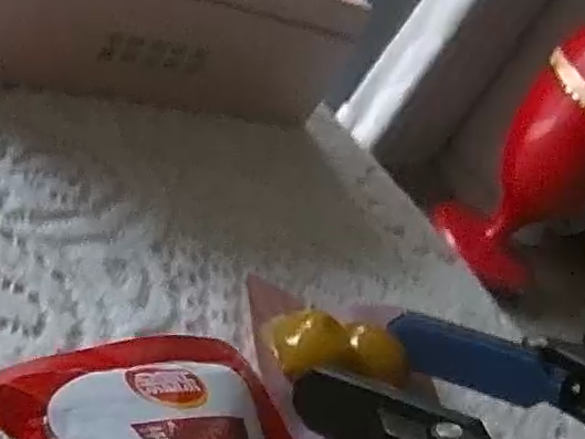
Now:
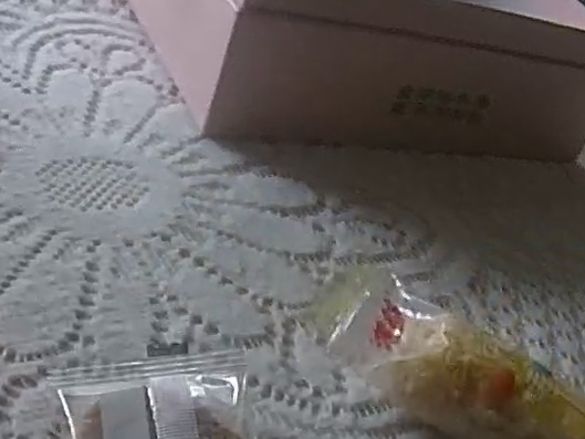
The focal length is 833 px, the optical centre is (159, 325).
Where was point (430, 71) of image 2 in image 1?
[145, 19]
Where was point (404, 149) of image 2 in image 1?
[109, 99]
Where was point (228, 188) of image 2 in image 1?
out of view
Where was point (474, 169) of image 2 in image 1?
[185, 125]
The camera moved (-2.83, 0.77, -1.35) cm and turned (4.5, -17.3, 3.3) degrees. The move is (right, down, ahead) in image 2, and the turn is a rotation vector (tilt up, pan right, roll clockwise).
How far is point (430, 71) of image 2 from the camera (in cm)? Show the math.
In image 1: (145, 19)
Lens distortion: too large to triangulate
Depth by eye ≈ 29.8 cm
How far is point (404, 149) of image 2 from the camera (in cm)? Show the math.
In image 1: (109, 99)
Lens distortion: too large to triangulate
Depth by eye ≈ 32.3 cm
